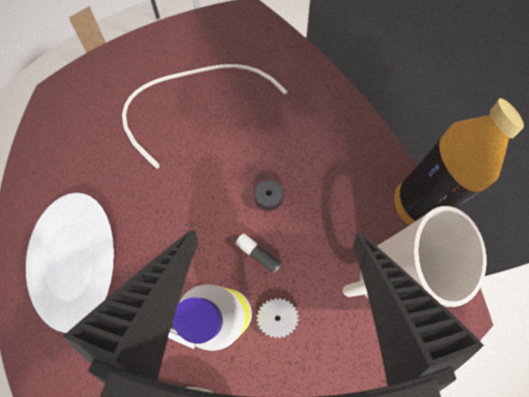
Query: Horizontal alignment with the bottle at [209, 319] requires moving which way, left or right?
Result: Left
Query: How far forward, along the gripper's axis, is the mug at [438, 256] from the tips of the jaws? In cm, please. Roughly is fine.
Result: 4 centimeters
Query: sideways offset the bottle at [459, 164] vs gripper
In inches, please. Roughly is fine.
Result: Right: 6 inches
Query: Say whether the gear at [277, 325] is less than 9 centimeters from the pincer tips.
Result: No
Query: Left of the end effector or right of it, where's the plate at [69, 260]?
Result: Left
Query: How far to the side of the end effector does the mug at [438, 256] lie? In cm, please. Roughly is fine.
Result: Right: 16 centimeters
